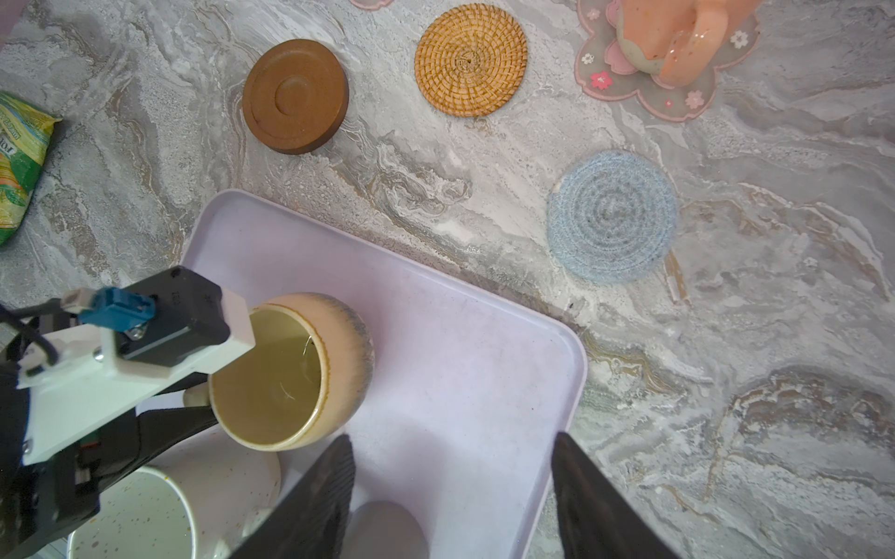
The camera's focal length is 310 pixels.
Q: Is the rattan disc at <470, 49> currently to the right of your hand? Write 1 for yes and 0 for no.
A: 1
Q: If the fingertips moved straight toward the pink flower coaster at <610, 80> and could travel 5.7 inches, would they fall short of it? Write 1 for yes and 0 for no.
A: 1
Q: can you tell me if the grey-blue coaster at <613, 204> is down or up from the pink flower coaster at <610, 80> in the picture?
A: Down.
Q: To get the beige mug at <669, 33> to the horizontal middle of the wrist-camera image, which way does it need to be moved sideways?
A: Left.
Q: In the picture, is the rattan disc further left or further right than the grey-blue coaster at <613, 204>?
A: Left.
